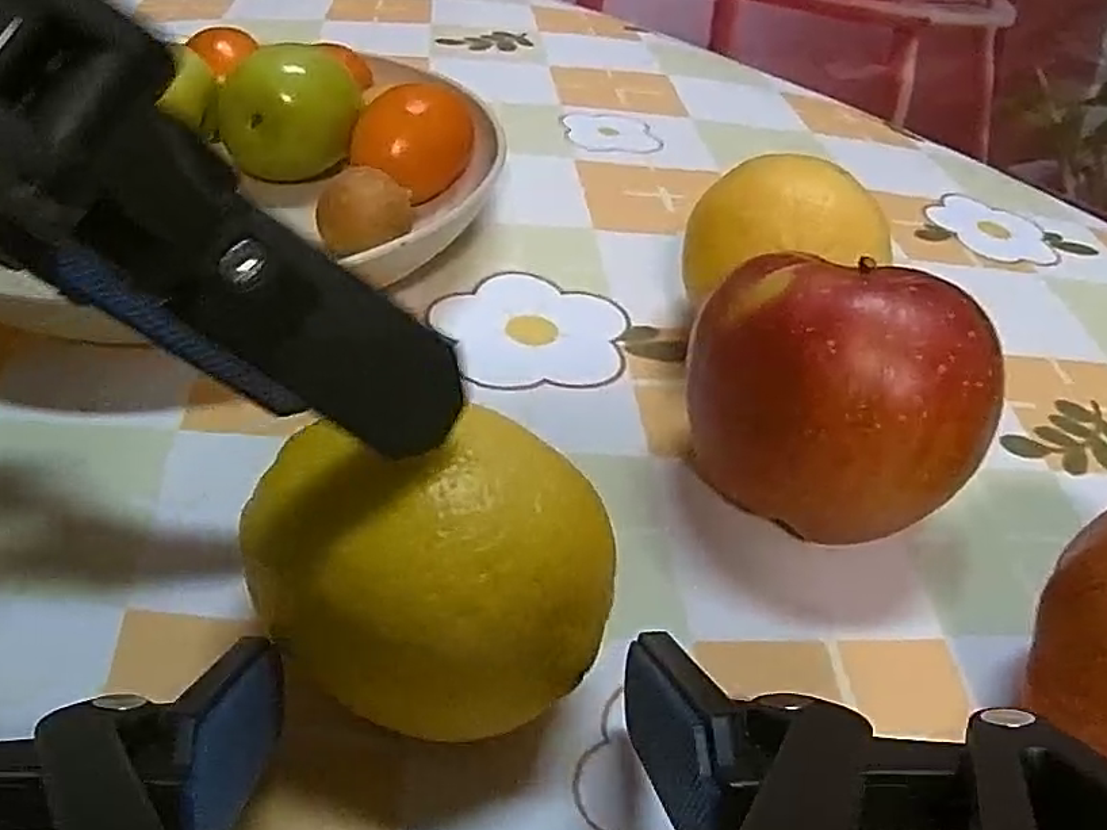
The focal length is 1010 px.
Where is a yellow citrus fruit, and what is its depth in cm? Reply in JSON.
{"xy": [444, 593], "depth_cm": 12.5}
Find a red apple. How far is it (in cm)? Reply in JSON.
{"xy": [842, 391], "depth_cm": 17.5}
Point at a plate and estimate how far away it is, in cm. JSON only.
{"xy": [406, 257], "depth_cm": 26.0}
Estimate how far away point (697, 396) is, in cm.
20.5
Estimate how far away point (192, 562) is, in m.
0.20
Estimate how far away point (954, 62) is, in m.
0.85
